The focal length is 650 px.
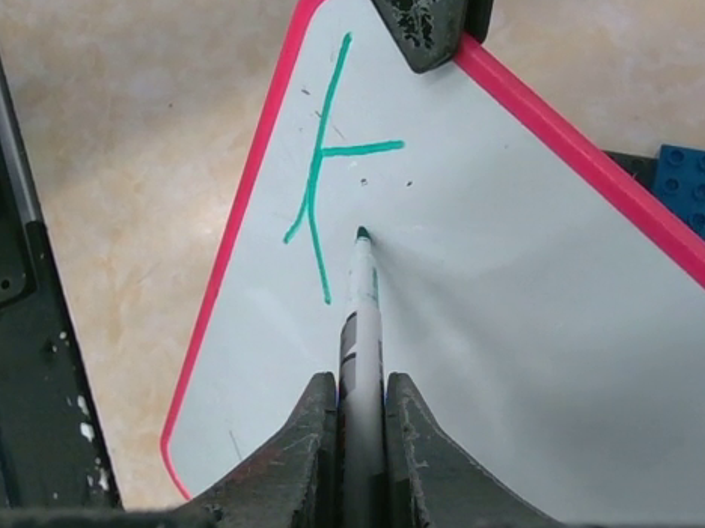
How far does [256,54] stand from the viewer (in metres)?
0.44

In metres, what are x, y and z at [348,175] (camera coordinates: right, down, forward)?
(-0.001, -0.025, 0.184)

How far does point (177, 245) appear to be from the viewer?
0.42 meters

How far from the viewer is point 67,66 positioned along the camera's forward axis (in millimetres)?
467

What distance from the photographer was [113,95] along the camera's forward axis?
454mm

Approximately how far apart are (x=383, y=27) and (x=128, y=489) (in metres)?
0.33

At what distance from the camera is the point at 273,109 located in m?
0.20

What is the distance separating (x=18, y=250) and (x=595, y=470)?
39.3cm

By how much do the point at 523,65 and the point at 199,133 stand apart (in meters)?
0.21

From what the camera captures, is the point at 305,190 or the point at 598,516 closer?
the point at 598,516

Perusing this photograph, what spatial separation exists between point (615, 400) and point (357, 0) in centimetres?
11.4

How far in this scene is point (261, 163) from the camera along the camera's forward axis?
0.682 feet

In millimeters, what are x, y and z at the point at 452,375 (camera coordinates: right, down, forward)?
(29, 32, 183)

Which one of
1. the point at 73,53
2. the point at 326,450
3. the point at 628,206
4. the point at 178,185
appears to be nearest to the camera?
the point at 326,450

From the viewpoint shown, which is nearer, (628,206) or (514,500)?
(514,500)

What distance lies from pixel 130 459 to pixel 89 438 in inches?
1.17

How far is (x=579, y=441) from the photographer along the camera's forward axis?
16.0cm

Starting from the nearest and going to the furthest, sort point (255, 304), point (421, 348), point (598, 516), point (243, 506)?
point (243, 506) < point (598, 516) < point (421, 348) < point (255, 304)

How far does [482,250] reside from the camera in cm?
16.1

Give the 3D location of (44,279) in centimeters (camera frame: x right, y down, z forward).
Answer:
(-19.9, 1.0, 43.2)

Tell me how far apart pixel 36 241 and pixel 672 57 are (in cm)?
41.4

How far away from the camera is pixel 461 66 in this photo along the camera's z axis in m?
0.15
